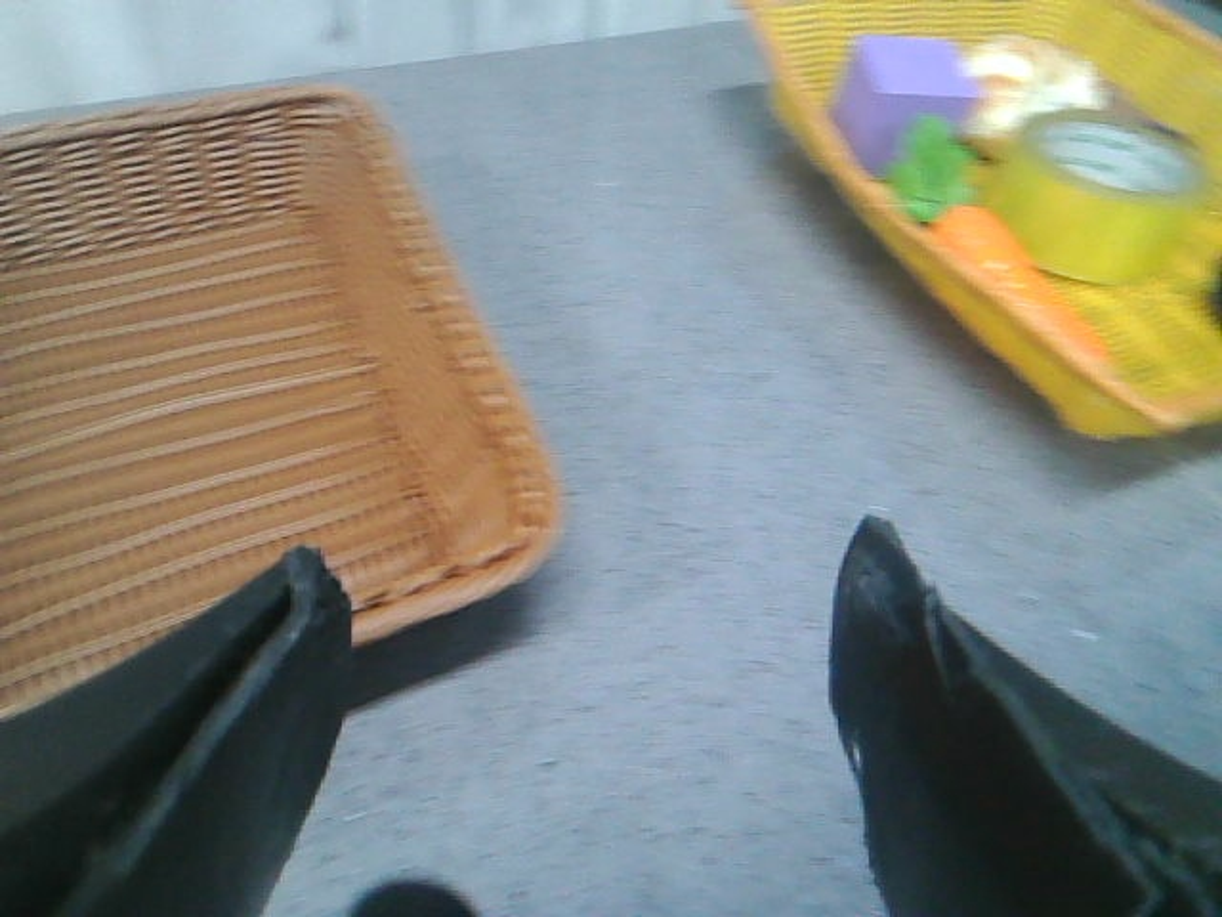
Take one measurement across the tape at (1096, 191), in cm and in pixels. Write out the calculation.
Physical span ≈ 9.9 cm
Opposite edges: (1019, 141), (1174, 245)
Span in pixels = sqrt((1174 - 1019)^2 + (245 - 141)^2) = 187 px
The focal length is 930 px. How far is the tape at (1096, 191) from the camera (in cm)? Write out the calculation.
Depth = focal length * physical span / span in pixels = 930 * 9.9 / 187 = 49.2 cm
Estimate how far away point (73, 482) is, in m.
0.380
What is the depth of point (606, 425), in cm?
43.4
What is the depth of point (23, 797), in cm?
6.2
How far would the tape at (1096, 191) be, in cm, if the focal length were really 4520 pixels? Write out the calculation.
Depth = focal length * physical span / span in pixels = 4520 * 9.9 / 187 = 239.3 cm
